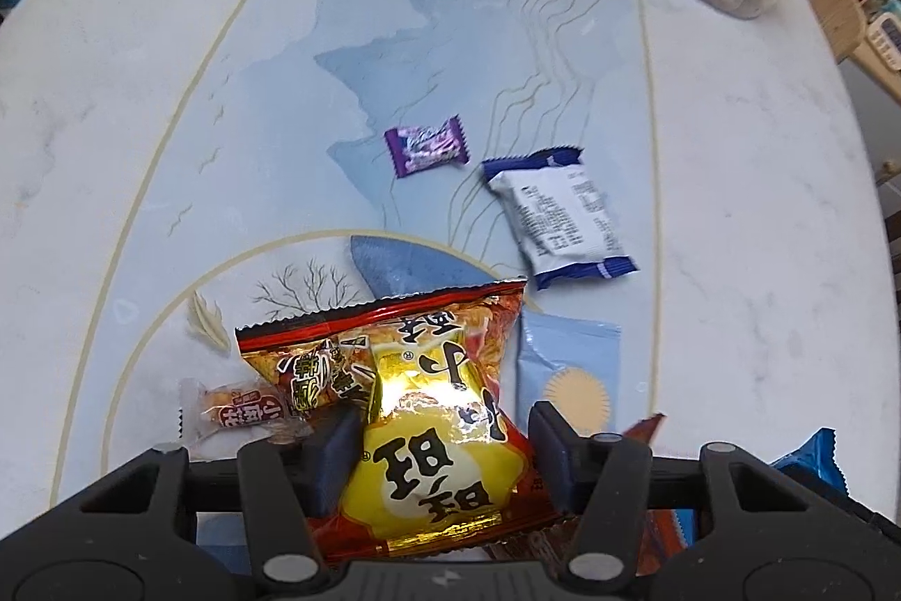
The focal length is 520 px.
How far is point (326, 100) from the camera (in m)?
0.28
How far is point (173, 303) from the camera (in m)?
0.22
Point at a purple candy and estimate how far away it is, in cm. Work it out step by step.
Pixel: (416, 147)
Edge pixels: (391, 154), (464, 137)
Apparent size = sqrt((464 - 391)**2 + (154 - 137)**2) = 75 px
True size ~ 4.0 cm
Depth = focal length * true size / apparent size = 520 * 4.0 / 75 = 27.7 cm
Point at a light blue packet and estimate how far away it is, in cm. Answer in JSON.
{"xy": [567, 361], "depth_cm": 26.4}
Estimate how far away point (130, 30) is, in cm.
25.9
